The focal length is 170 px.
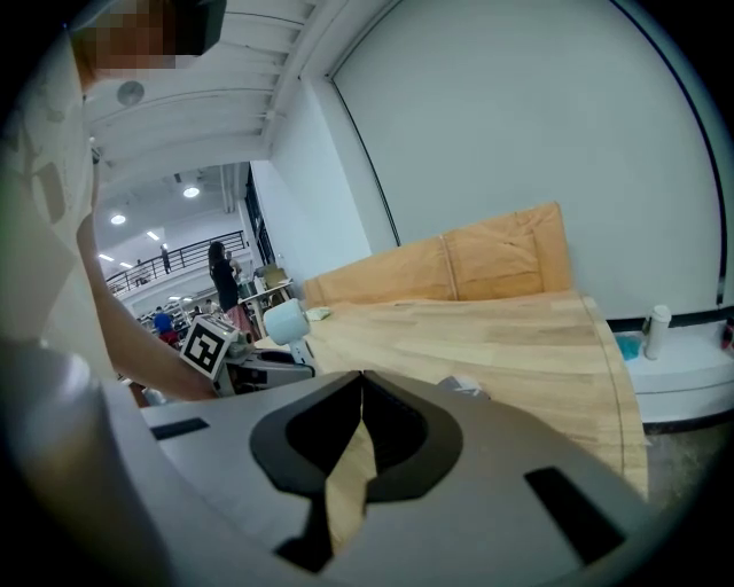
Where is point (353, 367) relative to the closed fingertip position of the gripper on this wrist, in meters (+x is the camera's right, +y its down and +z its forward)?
(-0.028, 0.150, 0.328)

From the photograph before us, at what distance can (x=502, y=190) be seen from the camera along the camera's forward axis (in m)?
0.582

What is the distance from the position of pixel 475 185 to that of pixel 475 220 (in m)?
0.170

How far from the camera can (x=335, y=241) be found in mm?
1244

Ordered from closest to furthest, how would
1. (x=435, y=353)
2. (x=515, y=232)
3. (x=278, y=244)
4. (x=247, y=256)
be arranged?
1. (x=435, y=353)
2. (x=515, y=232)
3. (x=278, y=244)
4. (x=247, y=256)

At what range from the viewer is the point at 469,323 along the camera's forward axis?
1.450ft

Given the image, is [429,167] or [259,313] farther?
[259,313]

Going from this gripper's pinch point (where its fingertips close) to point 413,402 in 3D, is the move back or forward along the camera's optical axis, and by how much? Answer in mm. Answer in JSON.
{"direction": "back", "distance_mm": 36}

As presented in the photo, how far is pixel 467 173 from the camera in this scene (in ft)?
2.178

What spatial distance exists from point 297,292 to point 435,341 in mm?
2052

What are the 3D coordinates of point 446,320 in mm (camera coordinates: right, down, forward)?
(251, 95, 514)

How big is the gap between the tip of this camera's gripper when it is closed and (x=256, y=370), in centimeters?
18.1

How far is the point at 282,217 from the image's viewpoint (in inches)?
75.44

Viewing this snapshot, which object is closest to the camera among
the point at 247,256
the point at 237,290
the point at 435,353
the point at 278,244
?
the point at 435,353

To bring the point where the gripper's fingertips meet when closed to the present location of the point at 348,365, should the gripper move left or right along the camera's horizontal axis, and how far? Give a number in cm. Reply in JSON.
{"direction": "left", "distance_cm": 4.6}

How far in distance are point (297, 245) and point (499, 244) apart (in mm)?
1820

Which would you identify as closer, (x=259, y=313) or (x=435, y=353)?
(x=435, y=353)

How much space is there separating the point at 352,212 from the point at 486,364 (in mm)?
1004

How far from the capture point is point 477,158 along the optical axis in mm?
598

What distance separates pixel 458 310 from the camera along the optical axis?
55.5cm

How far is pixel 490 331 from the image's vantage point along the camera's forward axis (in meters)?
0.368

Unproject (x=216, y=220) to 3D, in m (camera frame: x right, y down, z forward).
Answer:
(-5.521, -2.558, 4.902)

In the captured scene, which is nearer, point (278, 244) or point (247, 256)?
point (278, 244)

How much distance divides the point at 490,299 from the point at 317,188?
1.331 metres

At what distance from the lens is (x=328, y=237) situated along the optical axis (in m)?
1.296

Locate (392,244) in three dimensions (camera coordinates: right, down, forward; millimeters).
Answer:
(168, -299, 1105)

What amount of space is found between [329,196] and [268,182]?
158.5cm
